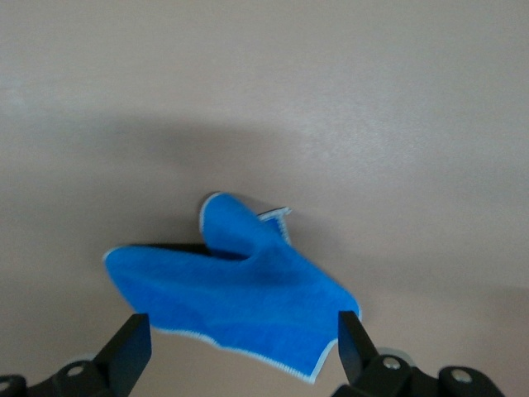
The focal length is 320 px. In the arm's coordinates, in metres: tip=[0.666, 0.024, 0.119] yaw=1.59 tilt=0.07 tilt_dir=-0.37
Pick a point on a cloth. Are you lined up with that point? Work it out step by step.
Cloth: pixel (239, 289)
Going straight down, the gripper lands at: (254, 255)
Error right in the image ≈ -0.013 m
Error up in the image ≈ -0.031 m
Image right, in the arm's axes = (cos(yaw), sin(yaw)) = (cos(1.59), sin(1.59)) = (-0.019, 1.000)
Image up, in the arm's axes = (-sin(yaw), cos(yaw)) = (-1.000, -0.019)
Move = error right · image right + error up · image up = -0.013 · (-0.019, 1.000) + (-0.031) · (-1.000, -0.019) = (0.031, -0.012) m
Goal = tip + move = (0.666, 0.024) + (0.031, -0.012) = (0.697, 0.012) m
Length of the move = √(0.031² + (-0.012)²) = 0.033 m
Lined up (within 0.02 m)? 0.033 ≥ 0.02, so no
